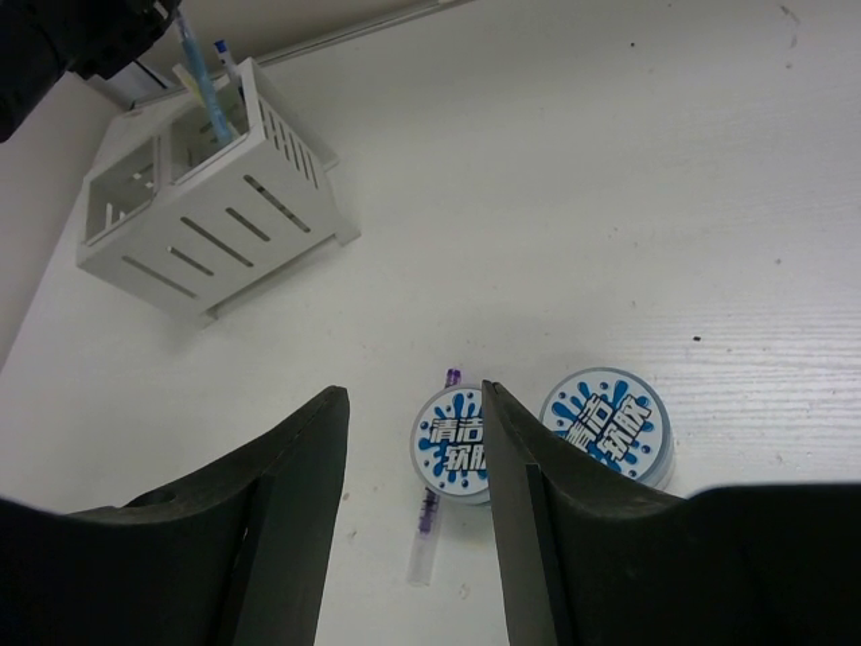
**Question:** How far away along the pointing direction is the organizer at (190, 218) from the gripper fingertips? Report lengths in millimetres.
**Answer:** ~246 mm

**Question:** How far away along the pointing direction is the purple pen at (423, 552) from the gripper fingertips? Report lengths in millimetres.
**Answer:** ~29 mm

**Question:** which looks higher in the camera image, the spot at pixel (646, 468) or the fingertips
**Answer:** The fingertips

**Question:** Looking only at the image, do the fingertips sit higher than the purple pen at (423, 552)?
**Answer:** Yes

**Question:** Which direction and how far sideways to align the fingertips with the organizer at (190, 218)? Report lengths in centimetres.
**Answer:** Left by 18.1 cm

